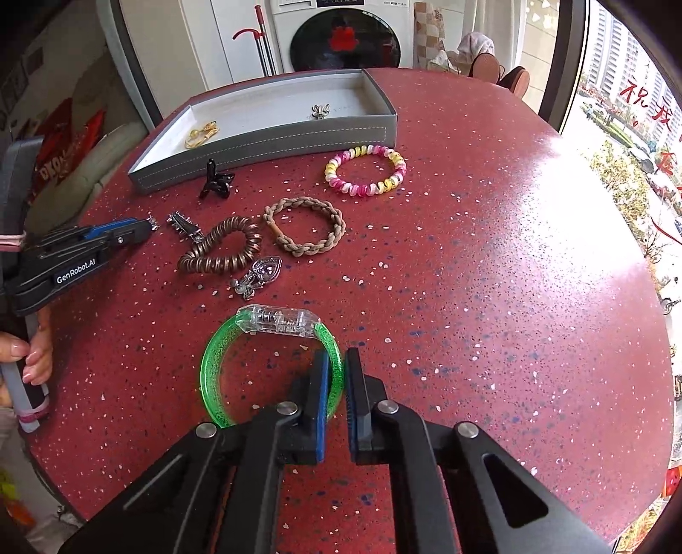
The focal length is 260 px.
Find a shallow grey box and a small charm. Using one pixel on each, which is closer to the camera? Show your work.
Shallow grey box: at (266, 120), depth ~ 27.5 cm
Small charm: at (264, 272), depth ~ 15.8 cm
Comparison: 15.8 < 27.5
Answer: small charm
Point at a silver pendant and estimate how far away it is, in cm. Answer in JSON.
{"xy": [320, 112], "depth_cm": 26.7}
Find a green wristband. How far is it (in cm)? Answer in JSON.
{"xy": [252, 318], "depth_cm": 13.4}
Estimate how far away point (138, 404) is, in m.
0.12
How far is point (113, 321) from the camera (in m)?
0.16
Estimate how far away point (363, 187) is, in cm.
18.6
